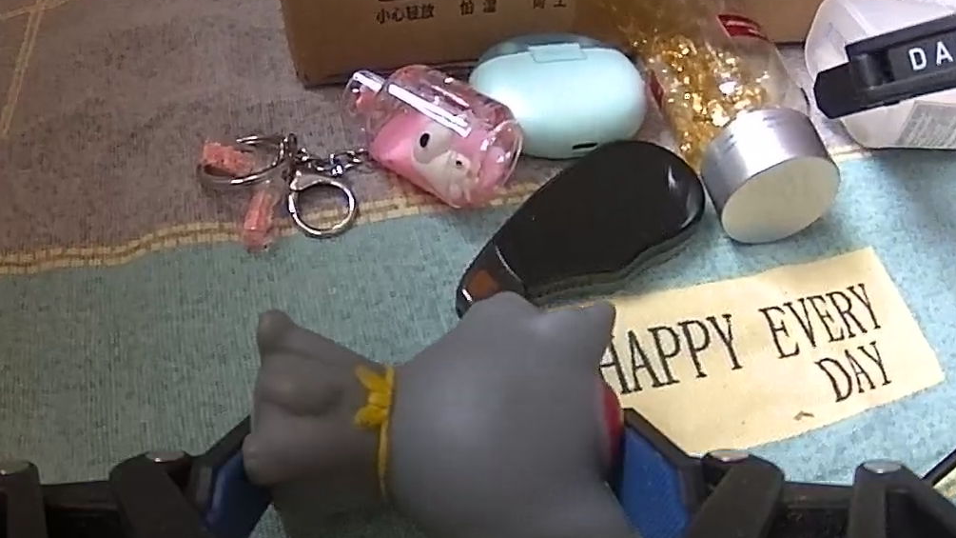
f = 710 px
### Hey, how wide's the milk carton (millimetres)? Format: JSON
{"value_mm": null}

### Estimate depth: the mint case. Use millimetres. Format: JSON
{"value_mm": 216}

